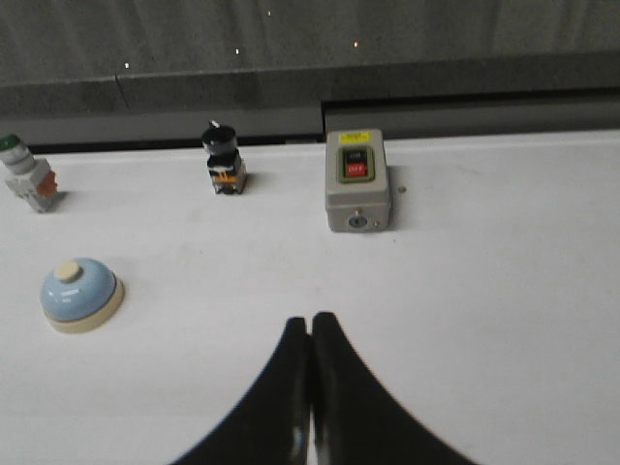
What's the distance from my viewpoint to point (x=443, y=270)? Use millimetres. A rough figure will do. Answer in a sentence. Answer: I'd say 417 mm.
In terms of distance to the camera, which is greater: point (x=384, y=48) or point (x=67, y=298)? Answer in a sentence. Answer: That's point (x=384, y=48).
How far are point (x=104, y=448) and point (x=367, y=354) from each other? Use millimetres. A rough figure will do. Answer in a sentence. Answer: They're about 194 mm apart.
